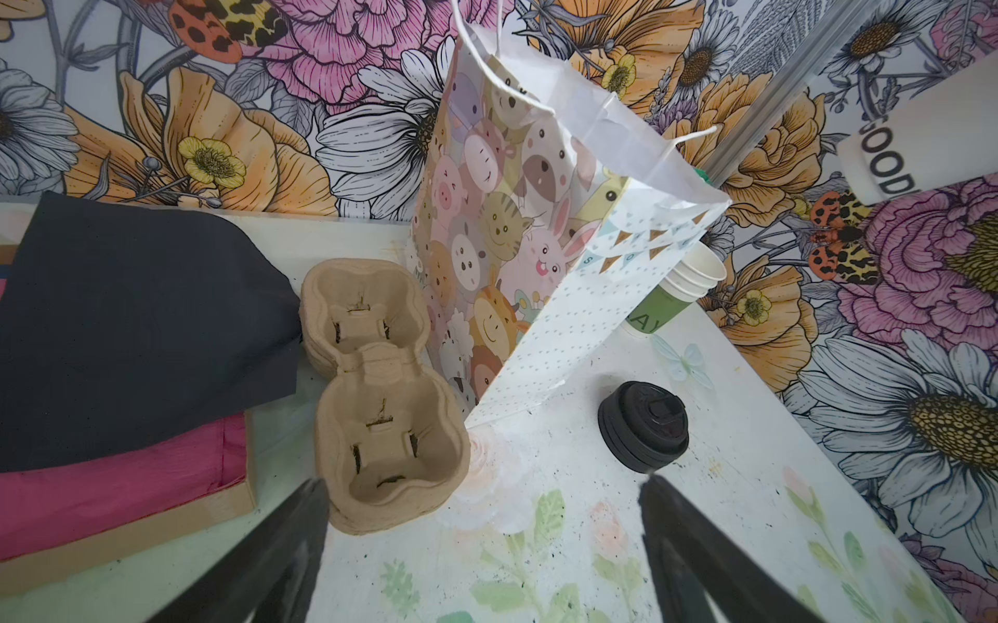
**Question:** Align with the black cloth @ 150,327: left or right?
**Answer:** Looks like left.

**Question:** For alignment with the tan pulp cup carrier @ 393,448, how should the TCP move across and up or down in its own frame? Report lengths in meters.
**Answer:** To center the tan pulp cup carrier @ 393,448 on the tool axis, the gripper moves 0.074 meters to the left and 0.142 meters down.

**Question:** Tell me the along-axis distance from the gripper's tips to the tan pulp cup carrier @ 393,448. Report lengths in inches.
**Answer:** The tan pulp cup carrier @ 393,448 is 5.7 inches ahead.

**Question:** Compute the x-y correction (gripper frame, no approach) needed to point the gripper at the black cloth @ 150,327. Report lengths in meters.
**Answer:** The alignment correction needed for the black cloth @ 150,327 in the tool frame is 0.246 meters to the left and 0.047 meters down.

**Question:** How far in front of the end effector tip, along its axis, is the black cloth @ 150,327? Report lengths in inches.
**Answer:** Approximately 6.5 inches.

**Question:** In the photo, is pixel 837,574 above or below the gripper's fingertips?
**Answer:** In the photo, pixel 837,574 is below the gripper's fingertips.

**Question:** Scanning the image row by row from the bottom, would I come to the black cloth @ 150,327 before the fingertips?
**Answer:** No.

